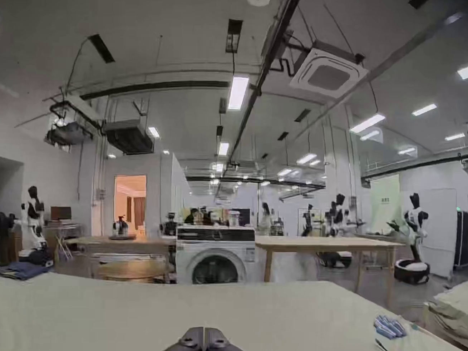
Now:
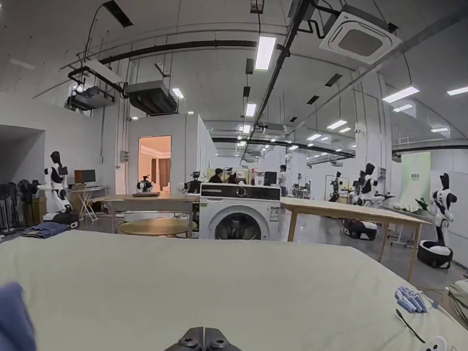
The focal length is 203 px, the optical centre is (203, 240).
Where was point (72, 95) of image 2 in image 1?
[52, 129]
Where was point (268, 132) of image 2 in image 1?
[240, 169]
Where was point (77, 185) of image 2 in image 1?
[53, 222]
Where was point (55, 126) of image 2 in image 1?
[34, 159]
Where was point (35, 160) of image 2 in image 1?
[13, 193]
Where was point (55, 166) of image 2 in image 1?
[32, 202]
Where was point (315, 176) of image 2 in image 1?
[287, 209]
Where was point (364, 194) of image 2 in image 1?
[336, 224]
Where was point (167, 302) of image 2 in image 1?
out of view
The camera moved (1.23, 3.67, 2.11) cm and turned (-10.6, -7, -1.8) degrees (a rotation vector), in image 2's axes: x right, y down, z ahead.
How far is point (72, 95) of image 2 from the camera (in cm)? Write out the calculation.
In image 1: (52, 129)
Lens distortion: too large to triangulate
Depth ≈ 399.6 cm
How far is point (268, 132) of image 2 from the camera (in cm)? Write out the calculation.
In image 1: (240, 169)
Lens distortion: too large to triangulate
Depth ≈ 746.6 cm
